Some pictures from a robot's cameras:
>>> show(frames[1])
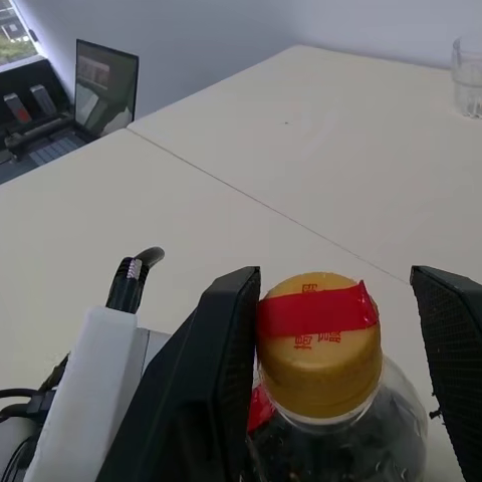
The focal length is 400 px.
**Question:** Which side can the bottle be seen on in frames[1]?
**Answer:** right

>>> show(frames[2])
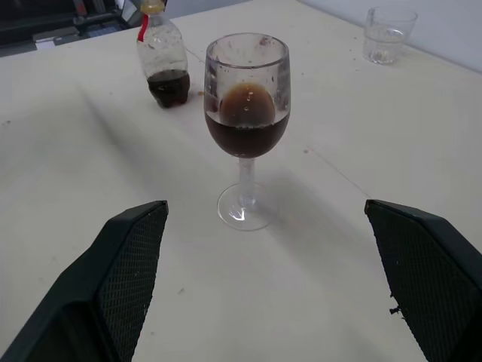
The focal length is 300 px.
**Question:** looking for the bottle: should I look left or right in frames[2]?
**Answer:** left

